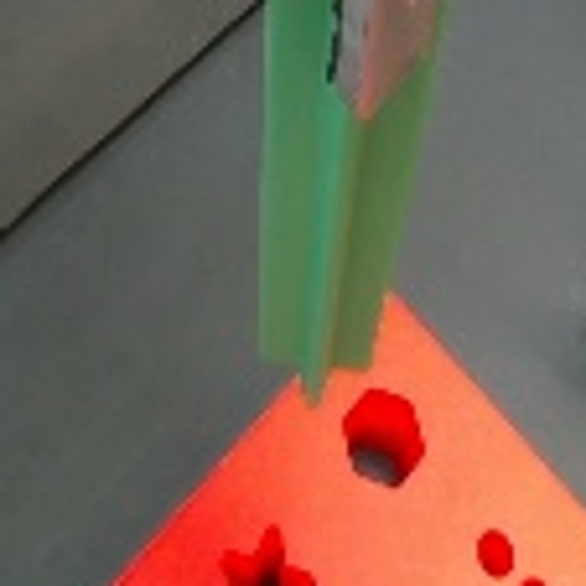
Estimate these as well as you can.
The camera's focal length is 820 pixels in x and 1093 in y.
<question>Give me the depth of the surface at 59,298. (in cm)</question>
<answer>Close to 43.6 cm.</answer>
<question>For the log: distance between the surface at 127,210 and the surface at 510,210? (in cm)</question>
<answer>I'd say 22.0 cm.</answer>
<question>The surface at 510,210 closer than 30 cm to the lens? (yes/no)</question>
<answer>no</answer>
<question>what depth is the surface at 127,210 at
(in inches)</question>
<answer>Approximately 18.1 in.</answer>
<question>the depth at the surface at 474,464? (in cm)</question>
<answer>The surface at 474,464 sits about 35.9 cm away.</answer>
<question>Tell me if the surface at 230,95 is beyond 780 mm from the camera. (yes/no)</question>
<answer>no</answer>
